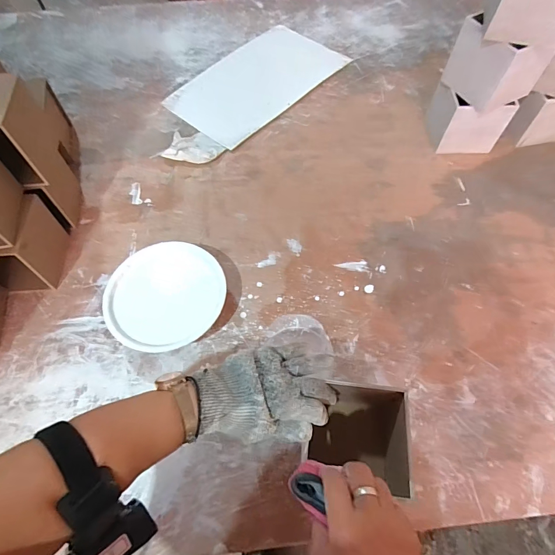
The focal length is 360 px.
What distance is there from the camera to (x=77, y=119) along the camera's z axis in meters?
0.790

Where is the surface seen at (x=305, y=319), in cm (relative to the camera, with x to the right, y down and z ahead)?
(4.4, 6.6, 56.2)

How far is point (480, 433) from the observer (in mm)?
482

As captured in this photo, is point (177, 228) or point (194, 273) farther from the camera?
point (177, 228)

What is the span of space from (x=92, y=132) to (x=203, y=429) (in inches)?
27.75

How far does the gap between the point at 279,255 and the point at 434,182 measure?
344 mm

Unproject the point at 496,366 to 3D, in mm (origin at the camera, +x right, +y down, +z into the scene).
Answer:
(319, 129, 525)

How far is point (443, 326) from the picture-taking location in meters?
0.559

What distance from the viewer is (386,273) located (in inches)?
23.67

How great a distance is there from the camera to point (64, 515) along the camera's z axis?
0.780 ft

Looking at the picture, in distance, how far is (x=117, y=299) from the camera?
524 mm

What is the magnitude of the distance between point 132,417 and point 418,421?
0.373 metres

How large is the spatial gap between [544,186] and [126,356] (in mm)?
817

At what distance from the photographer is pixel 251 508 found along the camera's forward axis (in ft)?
1.453

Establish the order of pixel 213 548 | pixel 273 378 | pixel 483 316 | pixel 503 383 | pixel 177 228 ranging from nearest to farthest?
pixel 273 378 < pixel 213 548 < pixel 503 383 < pixel 483 316 < pixel 177 228

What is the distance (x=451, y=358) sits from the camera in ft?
1.753

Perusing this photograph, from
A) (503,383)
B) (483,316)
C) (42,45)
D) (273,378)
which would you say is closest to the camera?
(273,378)

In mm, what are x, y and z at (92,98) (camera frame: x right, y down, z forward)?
(-411, -398, 803)

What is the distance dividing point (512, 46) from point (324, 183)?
0.347m

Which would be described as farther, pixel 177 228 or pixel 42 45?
pixel 42 45

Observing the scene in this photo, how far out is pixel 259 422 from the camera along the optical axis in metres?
0.347

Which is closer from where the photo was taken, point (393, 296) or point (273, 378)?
point (273, 378)

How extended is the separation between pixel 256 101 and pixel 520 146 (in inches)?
22.29
